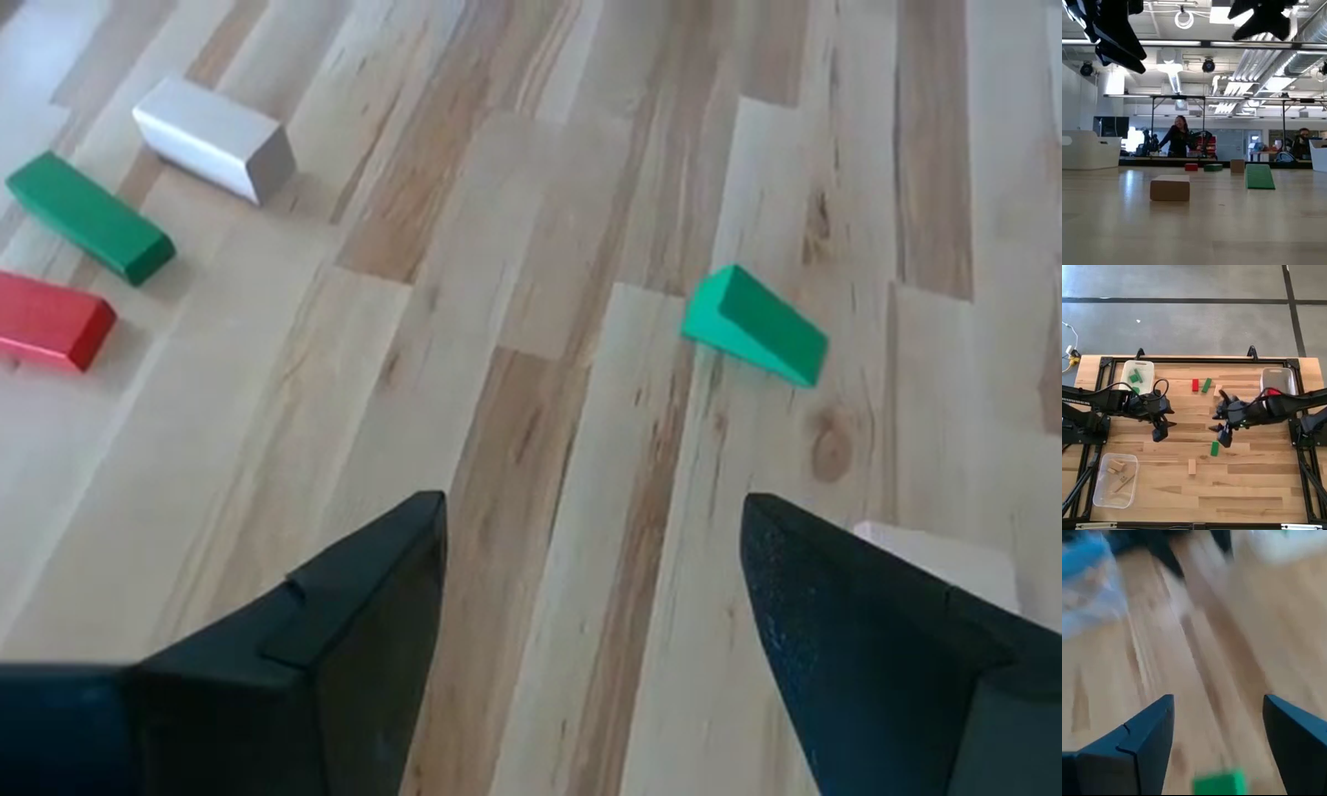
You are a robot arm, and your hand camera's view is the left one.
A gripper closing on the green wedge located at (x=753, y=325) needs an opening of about 3.4 cm.
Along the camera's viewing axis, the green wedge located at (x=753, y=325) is 31.6 cm out.
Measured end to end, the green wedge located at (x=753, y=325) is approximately 6.7 cm.
